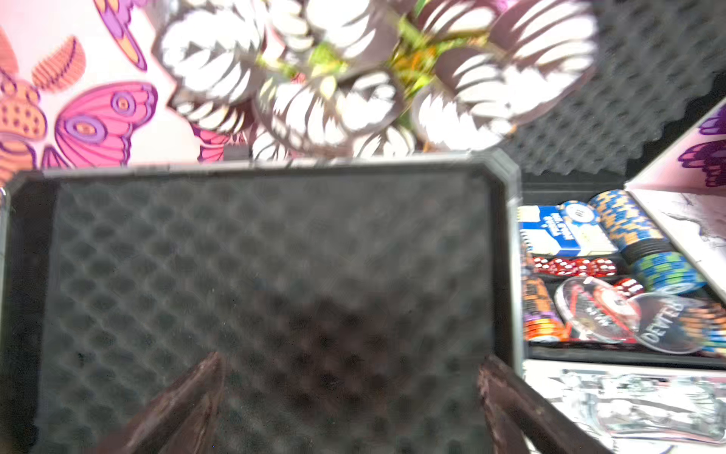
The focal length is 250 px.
How far into the scene is the spot at x=439, y=51, counting from the camera? I need it in mm.
142
Find the distance between the spot at x=548, y=37 and the camera. I need it in mm.
126
Need depth of the spot at x=151, y=117 from the camera. I need it in mm.
298
What distance is the spot at x=81, y=218 from the camera at? I need it in mm.
177
Estimate the camera's range to the spot at x=632, y=197. I need it in mm.
308
distance from camera to the spot at x=109, y=71? I need it in mm.
255
